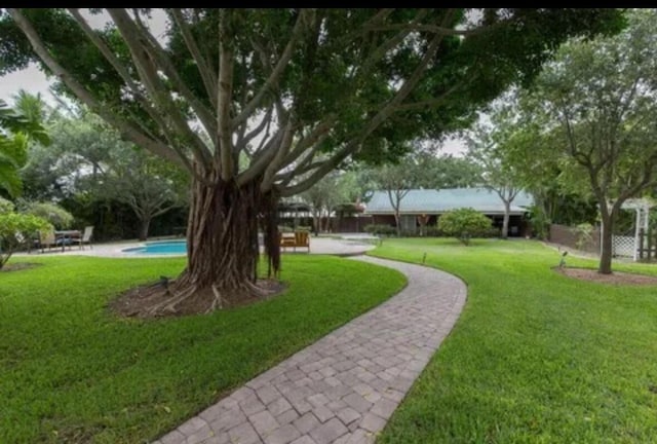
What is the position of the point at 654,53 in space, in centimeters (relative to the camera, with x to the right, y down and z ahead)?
(720, -371, 743)

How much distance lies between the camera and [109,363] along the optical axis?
3658 millimetres

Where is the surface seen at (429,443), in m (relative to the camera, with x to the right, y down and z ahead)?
(0.72, 1.58, 2.39)

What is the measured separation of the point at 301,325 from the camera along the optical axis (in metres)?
4.87

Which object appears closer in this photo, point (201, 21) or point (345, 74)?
point (201, 21)

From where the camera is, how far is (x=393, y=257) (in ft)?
42.2

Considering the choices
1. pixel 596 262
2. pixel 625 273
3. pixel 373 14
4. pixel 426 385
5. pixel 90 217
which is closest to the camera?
pixel 426 385

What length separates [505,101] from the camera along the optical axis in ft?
30.6

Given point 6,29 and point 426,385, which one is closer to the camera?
point 426,385

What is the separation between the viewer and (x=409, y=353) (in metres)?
4.02

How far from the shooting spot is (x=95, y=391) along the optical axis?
3.08 metres

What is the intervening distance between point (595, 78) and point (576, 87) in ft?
1.32

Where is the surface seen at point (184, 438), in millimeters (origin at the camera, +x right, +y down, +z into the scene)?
(-1061, 1590, 2473)

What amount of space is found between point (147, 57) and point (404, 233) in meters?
25.6

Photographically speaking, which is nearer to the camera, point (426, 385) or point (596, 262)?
point (426, 385)

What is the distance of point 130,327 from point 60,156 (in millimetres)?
18192

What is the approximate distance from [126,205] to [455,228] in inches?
818

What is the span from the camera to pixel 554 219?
2453 cm

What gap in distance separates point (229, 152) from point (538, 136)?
338 inches

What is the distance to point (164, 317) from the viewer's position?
17.4ft

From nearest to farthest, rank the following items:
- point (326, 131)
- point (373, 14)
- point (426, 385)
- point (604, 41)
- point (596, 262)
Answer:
point (426, 385) → point (373, 14) → point (326, 131) → point (604, 41) → point (596, 262)

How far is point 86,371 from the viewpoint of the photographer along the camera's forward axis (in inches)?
137

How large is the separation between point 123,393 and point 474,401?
312 centimetres
